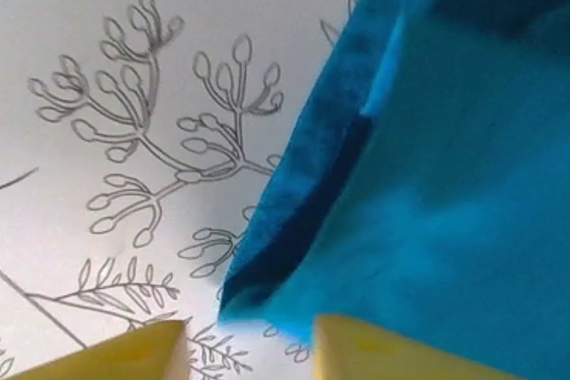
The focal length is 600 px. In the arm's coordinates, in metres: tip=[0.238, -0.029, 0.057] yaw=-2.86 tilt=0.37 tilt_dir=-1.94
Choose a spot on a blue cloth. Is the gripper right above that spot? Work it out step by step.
Blue cloth: pixel (498, 188)
Where the gripper would land: (204, 248)
Gap right in the image ~ 0.072 m
Gap up in the image ~ 0.010 m
Image right, in the arm's axes = (cos(yaw), sin(yaw)) = (cos(-2.86), sin(-2.86)) = (-0.961, -0.278)
Image up, in the arm's axes = (-sin(yaw), cos(yaw)) = (0.278, -0.961)
Move = gap right * image right + gap up * image up = 0.072 * (-0.961, -0.278) + 0.010 * (0.278, -0.961) = (-0.066, -0.030) m
Goal = tip + move = (0.238, -0.029) + (-0.066, -0.030) = (0.172, -0.059) m
Length of the move = sqrt((-0.066)**2 + (-0.030)**2) = 0.072 m
Lined up (within 0.02 m)? 0.072 >= 0.02, so no
